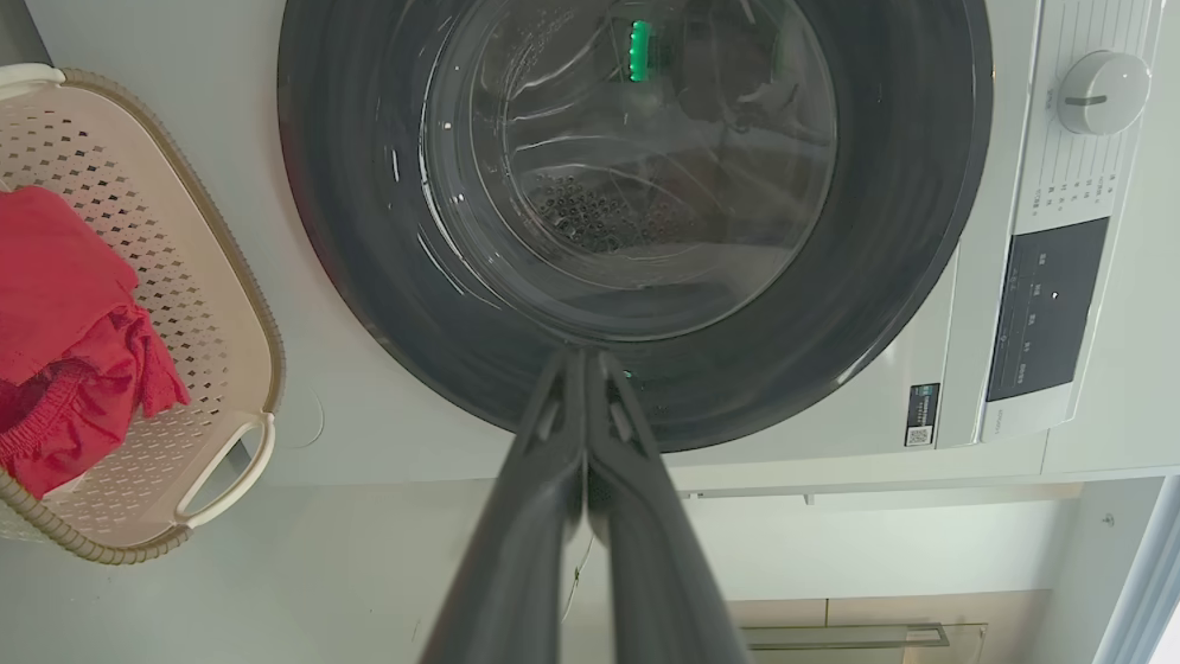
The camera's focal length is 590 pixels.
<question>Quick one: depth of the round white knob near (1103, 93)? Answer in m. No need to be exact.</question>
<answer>0.34 m</answer>
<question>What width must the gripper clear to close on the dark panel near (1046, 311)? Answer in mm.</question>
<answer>61 mm</answer>
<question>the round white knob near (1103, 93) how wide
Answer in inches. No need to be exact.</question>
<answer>2 in</answer>
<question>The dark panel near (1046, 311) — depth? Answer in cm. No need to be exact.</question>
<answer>41 cm</answer>
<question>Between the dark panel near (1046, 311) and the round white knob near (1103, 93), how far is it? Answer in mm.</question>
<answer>152 mm</answer>
